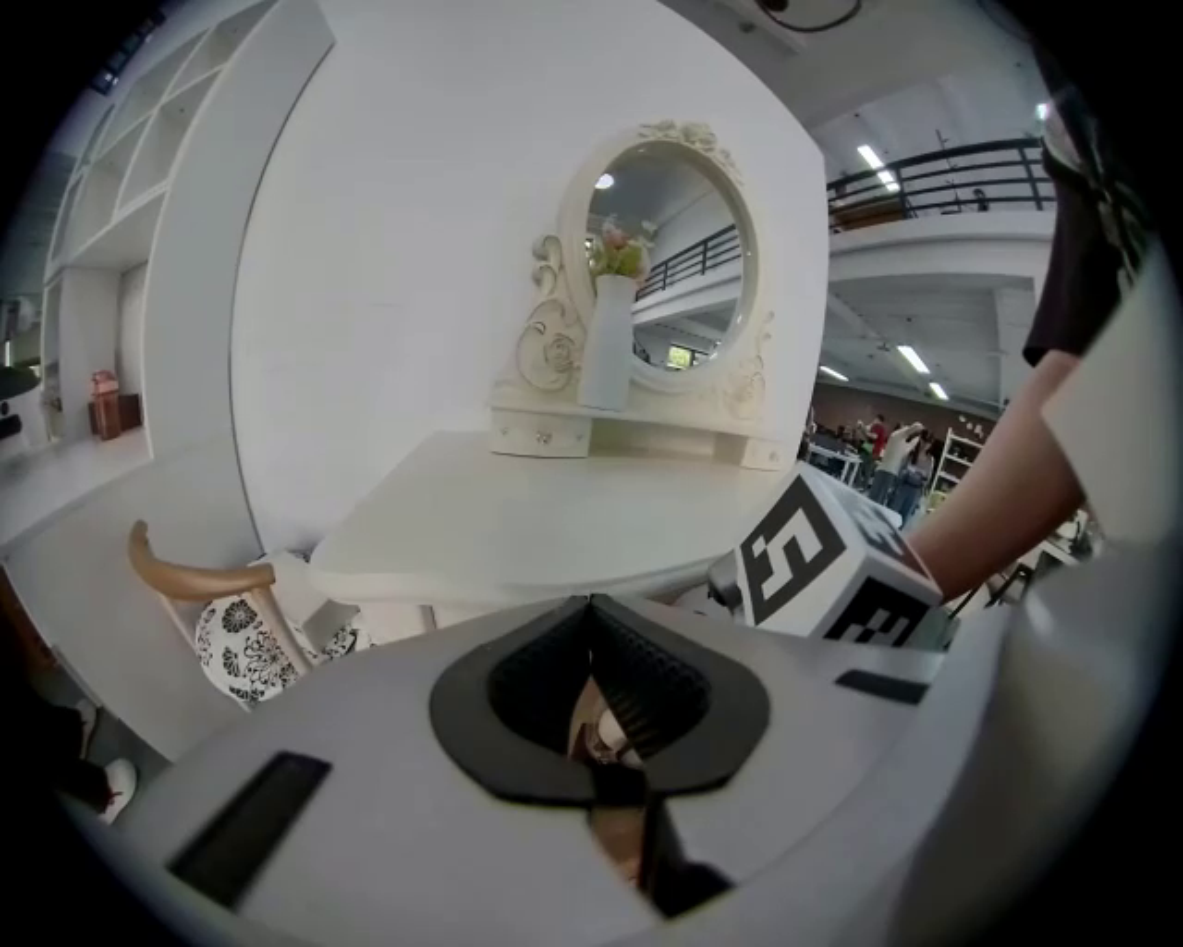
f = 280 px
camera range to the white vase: 47.0 centimeters.
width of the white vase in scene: 8.0 centimeters.
